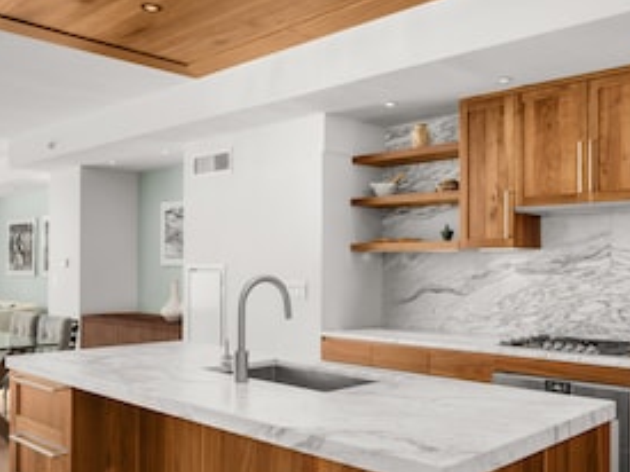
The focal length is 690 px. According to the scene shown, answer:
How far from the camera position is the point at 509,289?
415 centimetres

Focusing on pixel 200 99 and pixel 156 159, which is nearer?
pixel 200 99

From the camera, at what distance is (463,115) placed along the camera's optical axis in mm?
4032

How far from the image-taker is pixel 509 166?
12.4 feet

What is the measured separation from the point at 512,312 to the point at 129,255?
483 centimetres

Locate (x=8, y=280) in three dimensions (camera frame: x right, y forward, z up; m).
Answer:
(-4.46, 10.86, -0.68)

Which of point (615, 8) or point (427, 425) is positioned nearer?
point (427, 425)

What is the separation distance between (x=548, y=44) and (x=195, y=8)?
1527 mm

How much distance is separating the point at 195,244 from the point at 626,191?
3.46 meters

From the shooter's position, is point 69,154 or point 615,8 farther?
point 69,154

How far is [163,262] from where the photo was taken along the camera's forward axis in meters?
7.35

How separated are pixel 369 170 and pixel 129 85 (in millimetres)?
1893

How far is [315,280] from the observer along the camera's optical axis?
4599 millimetres

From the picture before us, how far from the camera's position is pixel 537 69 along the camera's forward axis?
134 inches

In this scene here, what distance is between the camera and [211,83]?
494cm

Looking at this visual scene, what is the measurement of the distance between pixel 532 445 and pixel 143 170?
6.67 metres

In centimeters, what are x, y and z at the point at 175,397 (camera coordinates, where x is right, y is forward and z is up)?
(-40, 208, -48)

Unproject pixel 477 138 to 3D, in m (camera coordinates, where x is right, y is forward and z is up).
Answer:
(0.96, 3.96, 0.56)

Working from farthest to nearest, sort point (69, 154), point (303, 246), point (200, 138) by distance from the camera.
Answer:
point (69, 154) → point (200, 138) → point (303, 246)

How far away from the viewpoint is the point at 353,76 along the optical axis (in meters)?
3.82

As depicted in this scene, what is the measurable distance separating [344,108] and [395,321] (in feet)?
5.00

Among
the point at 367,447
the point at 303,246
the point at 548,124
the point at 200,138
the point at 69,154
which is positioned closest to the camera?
the point at 367,447

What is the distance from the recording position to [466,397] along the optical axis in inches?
78.3
